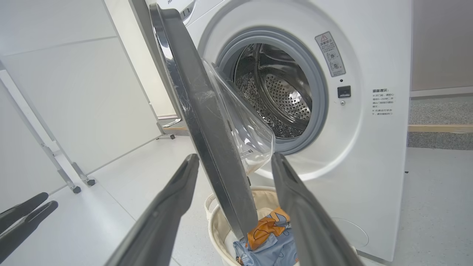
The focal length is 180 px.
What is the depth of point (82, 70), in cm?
163.9
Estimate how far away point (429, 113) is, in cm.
81.9
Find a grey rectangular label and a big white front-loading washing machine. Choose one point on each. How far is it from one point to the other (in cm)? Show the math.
Grey rectangular label: pixel (326, 41), depth ≈ 33.5 cm
Big white front-loading washing machine: pixel (314, 53), depth ≈ 35.7 cm
Difference in the image plane ≈ 1.7 cm
Depth difference = 35.7 - 33.5 = 2.2 cm
Straight-line distance = √(difference in the image plane² + depth difference²) = √(1.7² + 2.2²) = 2.8 cm
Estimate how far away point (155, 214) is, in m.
0.066
